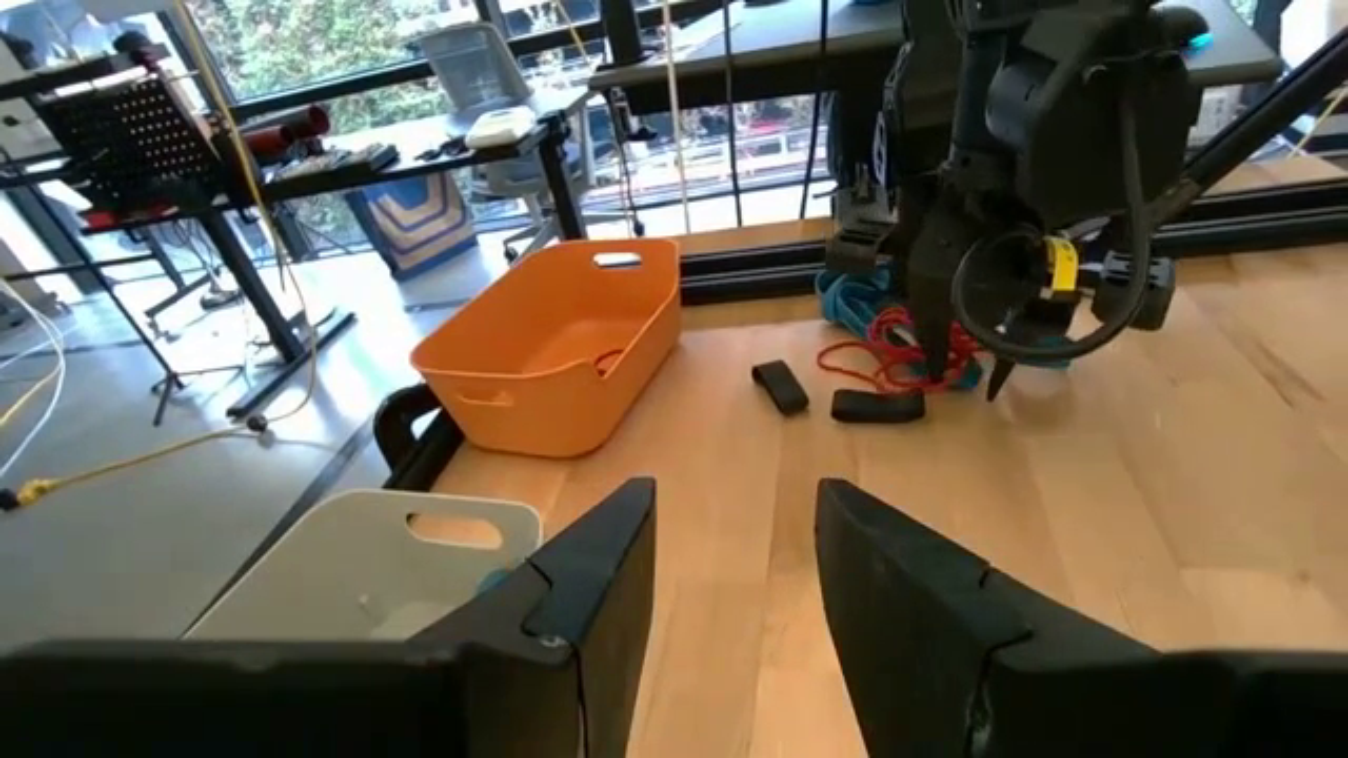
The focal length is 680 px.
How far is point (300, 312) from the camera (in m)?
2.929
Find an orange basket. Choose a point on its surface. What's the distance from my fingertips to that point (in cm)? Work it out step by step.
Where the fingertips would meet: pixel (743, 504), depth ≈ 11.0 cm
Orange basket: pixel (605, 337), depth ≈ 59.3 cm
Ahead = object depth - fingertip depth = 59.3 - 11.0 = 48.3 cm
Right of the fingertips ≈ -7.5 cm
Down from the fingertips ≈ -6.0 cm
Total distance = √(ahead² + right² + down²) = √(48.3² + (-7.5)² + (-6.0)²) = 49.2 cm
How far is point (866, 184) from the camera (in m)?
0.685
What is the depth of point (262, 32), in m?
3.266
